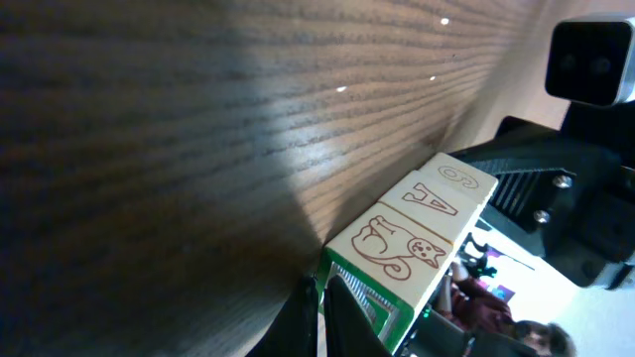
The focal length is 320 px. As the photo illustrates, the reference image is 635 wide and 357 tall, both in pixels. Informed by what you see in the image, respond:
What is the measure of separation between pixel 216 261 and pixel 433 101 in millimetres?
88

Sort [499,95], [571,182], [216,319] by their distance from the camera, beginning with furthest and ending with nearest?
[499,95] → [571,182] → [216,319]

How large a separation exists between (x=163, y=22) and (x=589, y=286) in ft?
0.674

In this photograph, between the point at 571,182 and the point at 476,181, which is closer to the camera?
the point at 476,181

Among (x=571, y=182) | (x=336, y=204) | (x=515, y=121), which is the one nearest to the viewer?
(x=336, y=204)

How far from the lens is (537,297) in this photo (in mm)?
2444

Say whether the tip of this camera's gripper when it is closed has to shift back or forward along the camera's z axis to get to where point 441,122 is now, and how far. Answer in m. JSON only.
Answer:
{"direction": "forward", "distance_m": 0.037}

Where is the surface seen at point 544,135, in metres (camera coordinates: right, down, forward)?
(0.122, -0.024, 0.173)

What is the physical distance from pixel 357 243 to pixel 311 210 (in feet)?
0.083

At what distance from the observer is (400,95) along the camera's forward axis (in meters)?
0.083

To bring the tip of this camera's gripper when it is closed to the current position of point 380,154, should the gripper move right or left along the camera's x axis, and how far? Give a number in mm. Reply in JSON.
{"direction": "right", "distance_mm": 18}

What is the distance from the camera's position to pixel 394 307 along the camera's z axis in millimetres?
81

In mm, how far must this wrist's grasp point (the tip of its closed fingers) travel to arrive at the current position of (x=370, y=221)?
27

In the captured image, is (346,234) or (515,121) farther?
(515,121)

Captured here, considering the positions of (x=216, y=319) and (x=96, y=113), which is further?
(x=216, y=319)

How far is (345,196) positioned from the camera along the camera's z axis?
0.087 meters

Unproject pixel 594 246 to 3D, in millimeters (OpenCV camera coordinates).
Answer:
(137, 34, 159)

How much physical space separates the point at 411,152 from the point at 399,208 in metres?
0.023

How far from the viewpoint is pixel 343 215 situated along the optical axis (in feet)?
0.305

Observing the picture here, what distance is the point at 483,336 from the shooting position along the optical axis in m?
0.397

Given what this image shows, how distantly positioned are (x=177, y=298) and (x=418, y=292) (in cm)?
5.7

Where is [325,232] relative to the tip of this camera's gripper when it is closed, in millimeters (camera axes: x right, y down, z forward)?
(3, -19, -7)

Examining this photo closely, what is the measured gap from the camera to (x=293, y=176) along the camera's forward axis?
0.061m

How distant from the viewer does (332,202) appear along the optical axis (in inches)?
3.23

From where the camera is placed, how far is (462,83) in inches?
5.19

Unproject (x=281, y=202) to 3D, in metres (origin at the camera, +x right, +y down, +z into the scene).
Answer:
(-0.007, 0.005, 0.062)
